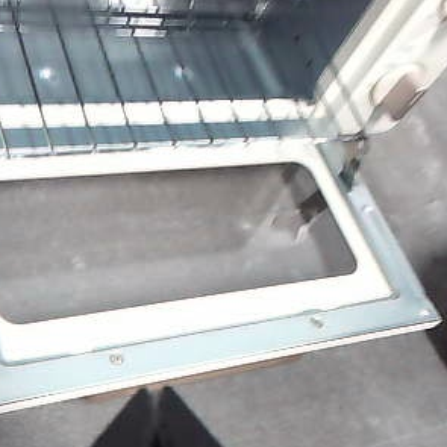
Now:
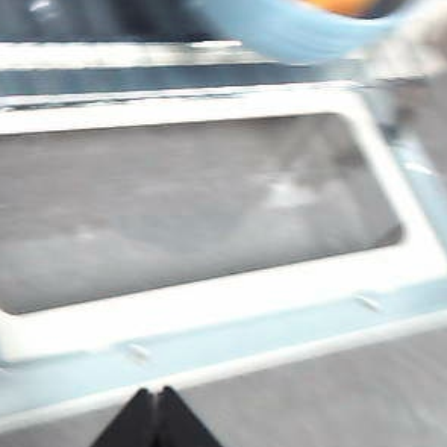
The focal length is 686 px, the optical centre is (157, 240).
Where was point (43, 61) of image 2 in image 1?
[46, 119]
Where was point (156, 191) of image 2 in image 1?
[140, 228]
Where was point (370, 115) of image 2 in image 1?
[325, 164]
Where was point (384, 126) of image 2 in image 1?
[336, 173]
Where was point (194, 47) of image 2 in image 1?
[174, 107]
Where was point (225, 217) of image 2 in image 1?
[199, 250]
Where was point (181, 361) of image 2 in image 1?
[152, 364]
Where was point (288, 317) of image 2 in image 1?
[246, 330]
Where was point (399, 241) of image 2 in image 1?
[350, 271]
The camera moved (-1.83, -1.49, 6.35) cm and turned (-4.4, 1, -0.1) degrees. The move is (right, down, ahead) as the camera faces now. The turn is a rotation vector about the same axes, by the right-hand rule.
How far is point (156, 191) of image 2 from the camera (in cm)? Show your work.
In image 1: (140, 228)
Lens distortion: small
Without the rotation = (140, 228) rotated by (4.4, -1, 0.1) degrees = (128, 175)
Disparity in x = 128 − 156 = -28 px
Pixels from centre = 128 − 157 = -29 px
Depth = (focal length × move right − pixels from centre × move ahead) ÷ disparity = (686 × (-1.83) − (-29) × 6.35) ÷ (-28) = (-1255.38 − (-184.15)) ÷ (-28) = -1071.23 ÷ (-28) = 38.3 cm
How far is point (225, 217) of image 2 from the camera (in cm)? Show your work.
In image 1: (199, 250)
Lens distortion: small
Without the rotation = (199, 250) rotated by (4.4, -1, 0.1) degrees = (187, 197)
Disparity in x = 187 − 225 = -38 px
Pixels from centre = 187 − 157 = 30 px
Depth = (focal length × move right − pixels from centre × move ahead) ÷ disparity = (686 × (-1.83) − 30 × 6.35) ÷ (-38) = (-1255.38 − 190.5) ÷ (-38) = -1445.88 ÷ (-38) = 38.0 cm
